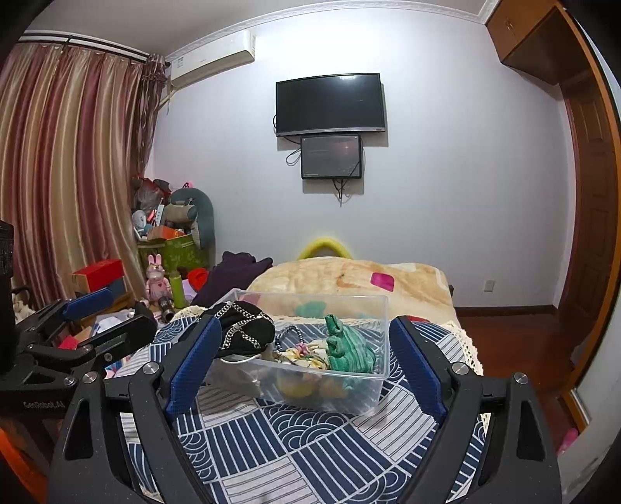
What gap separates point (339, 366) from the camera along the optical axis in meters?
0.22

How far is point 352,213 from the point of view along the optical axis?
1.56 meters

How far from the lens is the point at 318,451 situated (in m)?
0.18

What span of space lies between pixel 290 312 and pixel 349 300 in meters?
0.10

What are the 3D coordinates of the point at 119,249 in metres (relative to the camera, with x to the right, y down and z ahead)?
(-1.408, -0.061, 1.441)

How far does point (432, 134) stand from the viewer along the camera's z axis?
1258 mm

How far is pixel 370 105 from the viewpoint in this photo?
1.26 m

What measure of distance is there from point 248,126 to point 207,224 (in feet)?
2.65

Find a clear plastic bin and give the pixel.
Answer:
[372,391]

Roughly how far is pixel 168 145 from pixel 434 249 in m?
2.37

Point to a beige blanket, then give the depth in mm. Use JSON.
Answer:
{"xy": [349, 279], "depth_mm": 801}

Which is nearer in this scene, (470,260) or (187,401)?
(187,401)

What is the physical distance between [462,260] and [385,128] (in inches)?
40.79

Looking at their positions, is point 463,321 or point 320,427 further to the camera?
point 463,321

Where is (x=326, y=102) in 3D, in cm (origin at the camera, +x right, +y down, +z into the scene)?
(15.0, -101.2, 132.6)

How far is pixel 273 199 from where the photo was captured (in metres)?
1.68

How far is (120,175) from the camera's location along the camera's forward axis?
4.634ft

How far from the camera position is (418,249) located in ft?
4.92

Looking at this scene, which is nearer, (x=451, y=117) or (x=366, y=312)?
(x=366, y=312)
